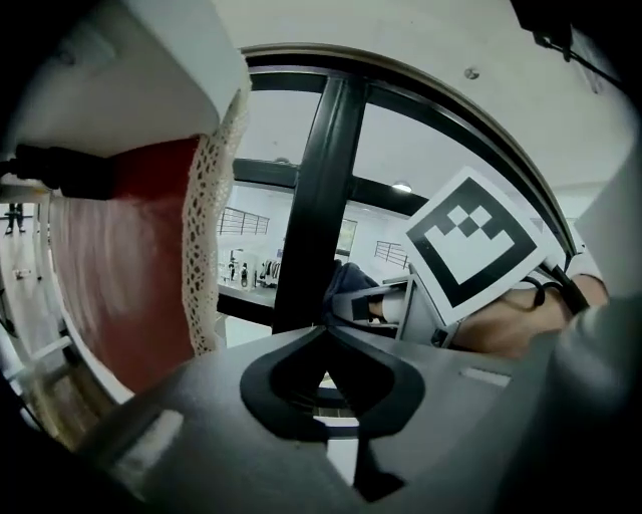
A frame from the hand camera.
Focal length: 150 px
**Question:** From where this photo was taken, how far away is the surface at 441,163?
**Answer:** Somewhere near 3.071 m.

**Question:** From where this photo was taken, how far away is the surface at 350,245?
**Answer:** Somewhere near 8.034 m.

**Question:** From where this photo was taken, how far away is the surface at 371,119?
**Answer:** Somewhere near 2.662 m.

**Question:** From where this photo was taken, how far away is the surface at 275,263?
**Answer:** Somewhere near 7.566 m.

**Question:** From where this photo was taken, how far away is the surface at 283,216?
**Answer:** Somewhere near 7.519 m.

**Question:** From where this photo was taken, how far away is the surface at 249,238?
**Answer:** Somewhere near 5.438 m.

